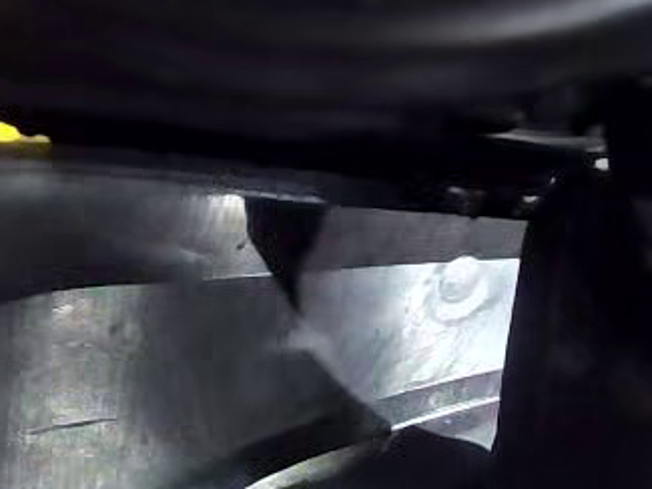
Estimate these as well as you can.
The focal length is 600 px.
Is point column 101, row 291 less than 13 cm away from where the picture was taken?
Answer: yes
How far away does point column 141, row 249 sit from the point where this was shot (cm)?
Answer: It's 7.6 cm away.
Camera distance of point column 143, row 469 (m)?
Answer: It's 0.086 m away.
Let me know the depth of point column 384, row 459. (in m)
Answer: Estimated at 0.097 m.
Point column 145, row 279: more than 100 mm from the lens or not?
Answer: no
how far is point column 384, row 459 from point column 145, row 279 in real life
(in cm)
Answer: Straight line: 4.9 cm.
